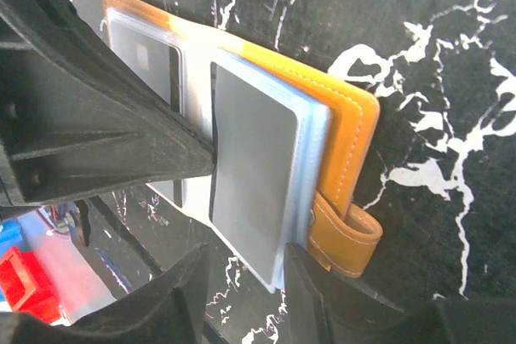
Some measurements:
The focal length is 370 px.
Check the distance from my fingertips to the card holder near [346, 231]. Answer: 1.7 inches
